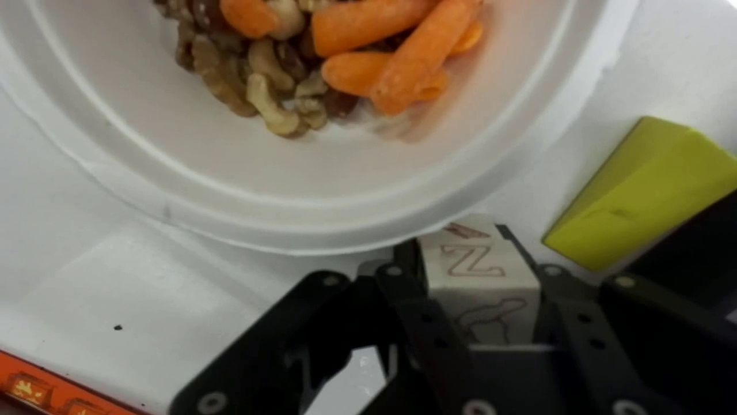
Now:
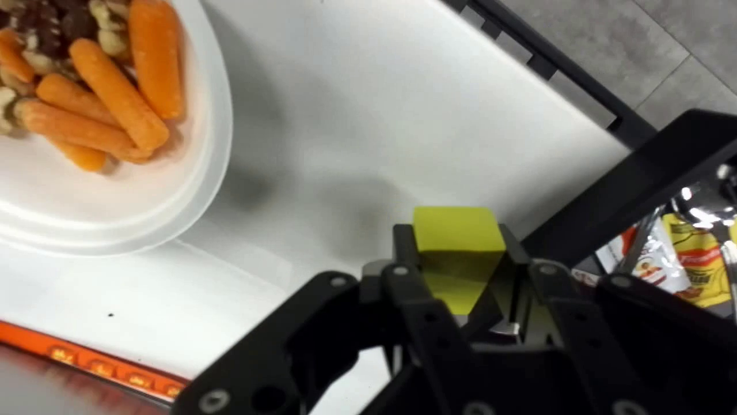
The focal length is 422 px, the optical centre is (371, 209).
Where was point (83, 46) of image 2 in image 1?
out of view
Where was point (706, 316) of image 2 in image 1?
on the gripper
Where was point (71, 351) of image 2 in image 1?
[42, 385]
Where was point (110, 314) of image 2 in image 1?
[117, 328]
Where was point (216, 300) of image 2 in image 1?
hidden
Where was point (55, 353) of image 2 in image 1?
[18, 385]
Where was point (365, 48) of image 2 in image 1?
out of view
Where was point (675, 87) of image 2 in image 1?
hidden
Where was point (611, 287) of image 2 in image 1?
on the gripper
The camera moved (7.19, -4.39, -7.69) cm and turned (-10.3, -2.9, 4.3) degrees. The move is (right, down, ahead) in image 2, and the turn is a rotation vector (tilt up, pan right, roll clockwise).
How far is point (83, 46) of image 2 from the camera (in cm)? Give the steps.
Match in image 1: out of view, so can't triangulate
Depth ≈ 17.0 cm
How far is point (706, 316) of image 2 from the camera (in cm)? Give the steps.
Match in image 1: it moves with the camera, so can't triangulate
Depth ≈ 10.7 cm
